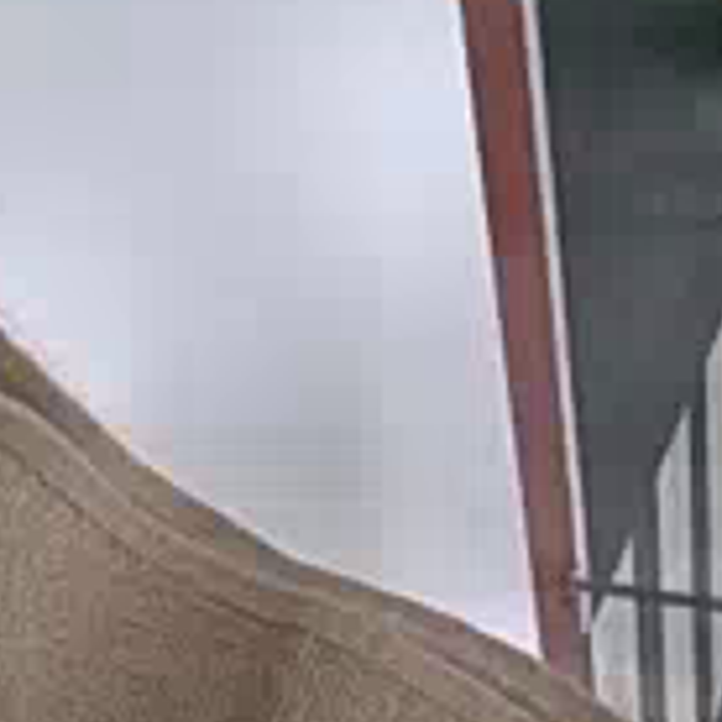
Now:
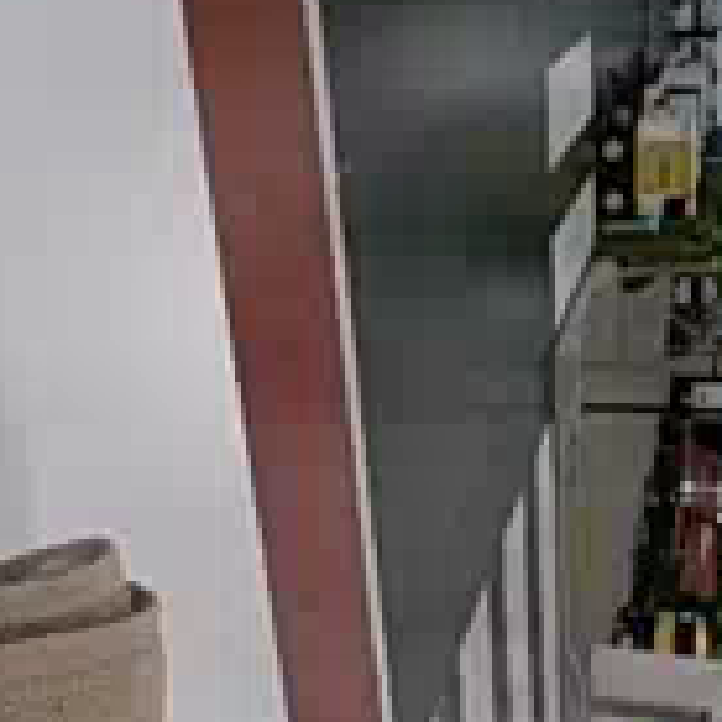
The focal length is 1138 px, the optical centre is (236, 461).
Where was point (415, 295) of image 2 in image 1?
[617, 93]
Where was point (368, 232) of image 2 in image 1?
[567, 21]
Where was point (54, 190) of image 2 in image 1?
out of view
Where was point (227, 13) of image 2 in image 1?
out of view
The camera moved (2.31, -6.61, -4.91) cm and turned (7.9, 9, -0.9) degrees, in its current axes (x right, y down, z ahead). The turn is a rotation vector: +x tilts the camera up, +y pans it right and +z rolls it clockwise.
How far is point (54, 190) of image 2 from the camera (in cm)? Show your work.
Match in image 1: out of view, so can't triangulate
Depth ≈ 37.4 cm
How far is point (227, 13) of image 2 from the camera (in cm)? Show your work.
Match in image 1: out of view, so can't triangulate
Depth ≈ 240.5 cm
